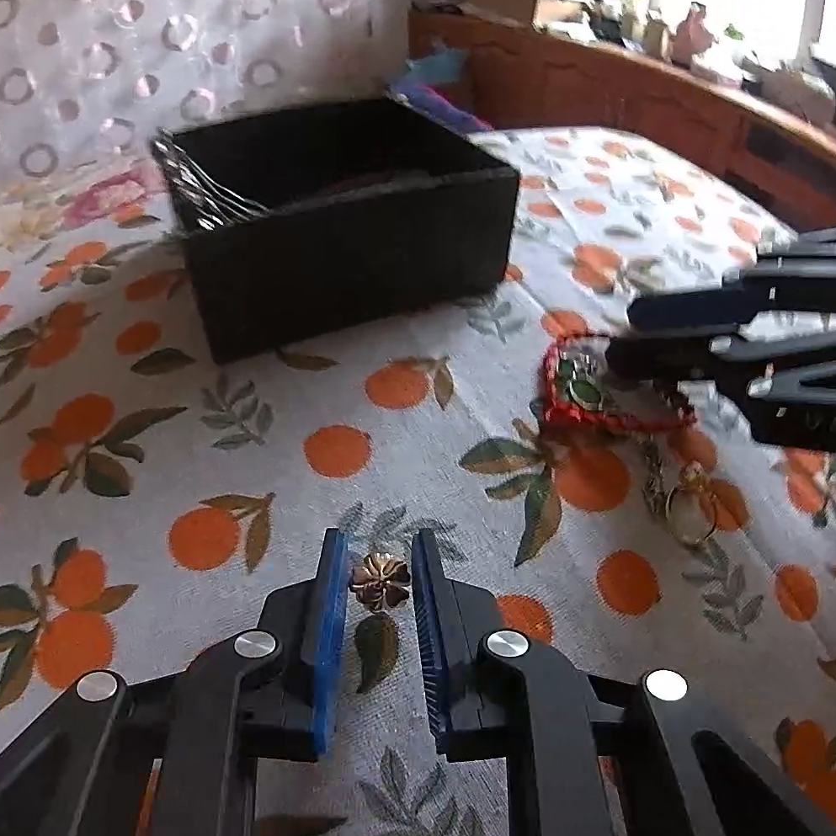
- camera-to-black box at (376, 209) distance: 16.5 cm
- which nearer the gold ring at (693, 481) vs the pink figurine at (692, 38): the gold ring
